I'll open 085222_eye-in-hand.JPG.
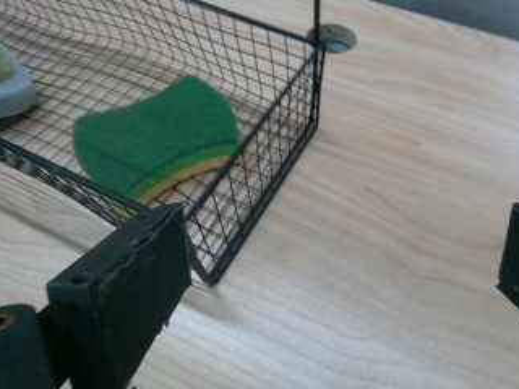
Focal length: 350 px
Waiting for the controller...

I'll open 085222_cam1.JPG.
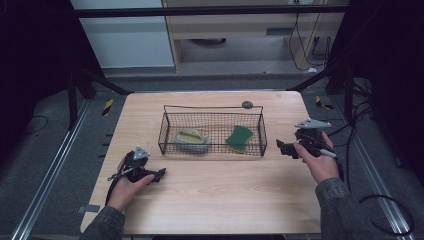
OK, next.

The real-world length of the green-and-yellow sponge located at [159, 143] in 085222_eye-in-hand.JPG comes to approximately 10 cm.
